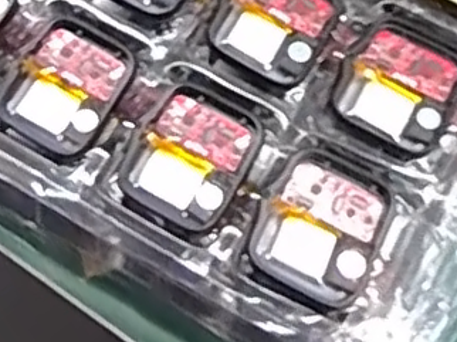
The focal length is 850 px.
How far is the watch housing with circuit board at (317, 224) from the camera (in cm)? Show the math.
Opposite edges: (348, 175), (289, 291)
Actual size: about 4.1 cm
Apparent size = sqrt((348 - 289)^2 + (291 - 175)^2) = 130 px
Depth = focal length * actual size / apparent size = 850 * 4.1 / 130 = 26.8 cm
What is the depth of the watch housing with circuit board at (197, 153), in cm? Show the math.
Opposite edges: (222, 106), (158, 219)
Actual size: about 4.2 cm
Apparent size = sqrt((222 - 158)^2 + (219 - 106)^2) = 130 px
Depth = focal length * actual size / apparent size = 850 * 4.2 / 130 = 27.5 cm
